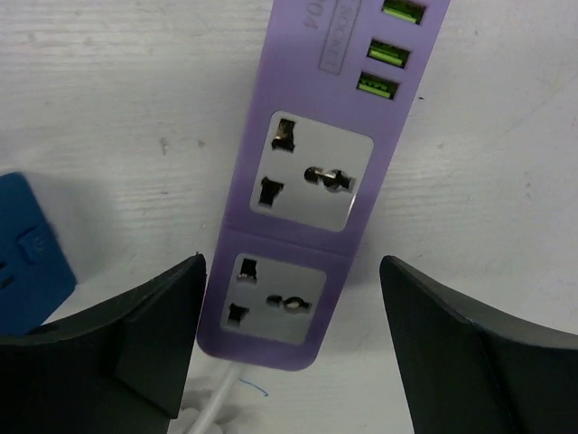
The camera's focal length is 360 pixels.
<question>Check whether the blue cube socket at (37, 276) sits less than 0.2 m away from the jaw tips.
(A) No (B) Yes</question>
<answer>B</answer>
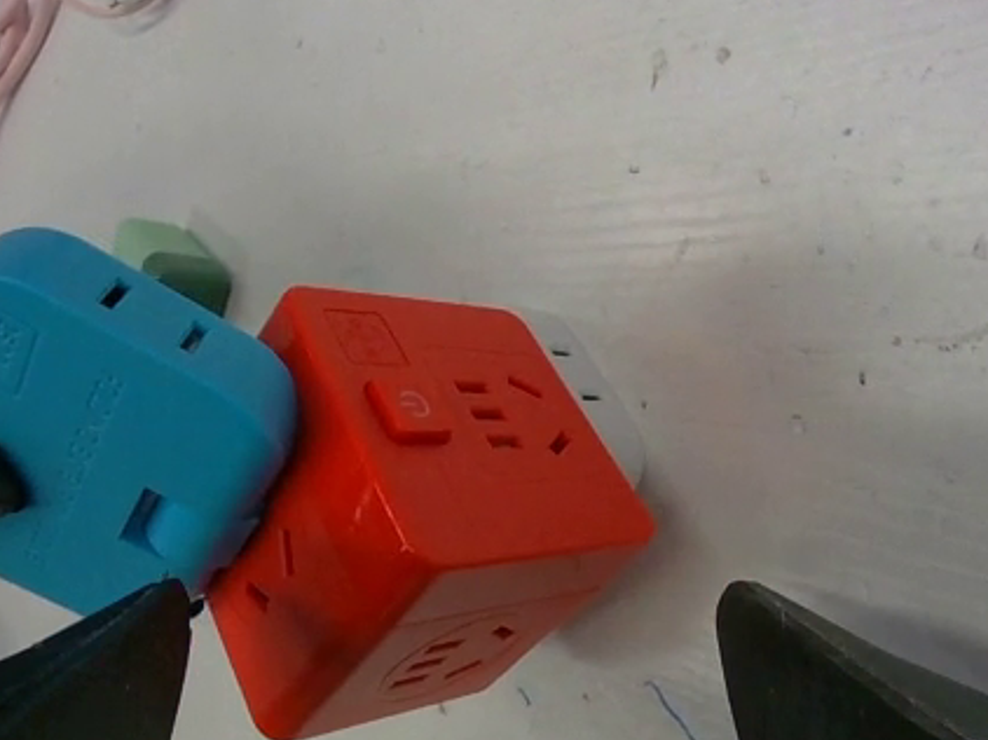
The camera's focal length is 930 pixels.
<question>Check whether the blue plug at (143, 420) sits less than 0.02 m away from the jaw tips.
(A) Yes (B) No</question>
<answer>B</answer>
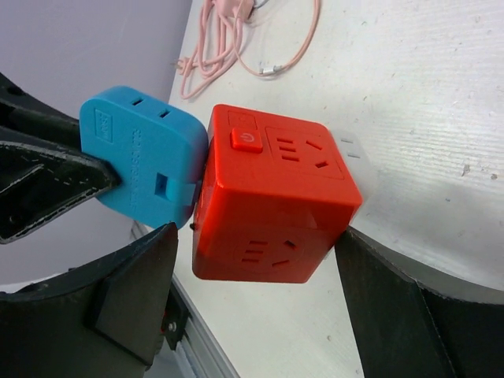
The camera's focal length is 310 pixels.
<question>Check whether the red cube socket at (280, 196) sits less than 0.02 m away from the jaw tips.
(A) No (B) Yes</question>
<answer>A</answer>
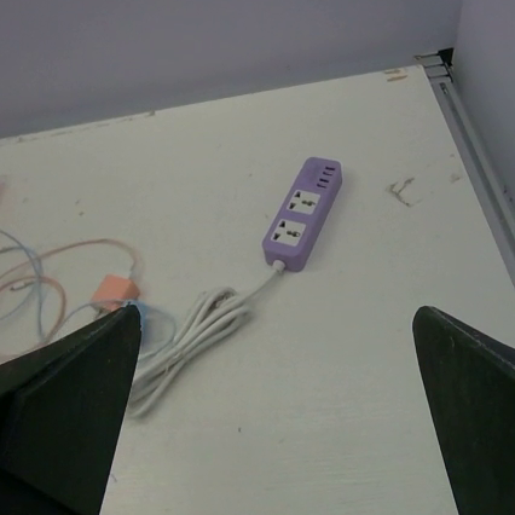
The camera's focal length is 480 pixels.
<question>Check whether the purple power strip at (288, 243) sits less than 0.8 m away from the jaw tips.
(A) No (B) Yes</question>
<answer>B</answer>
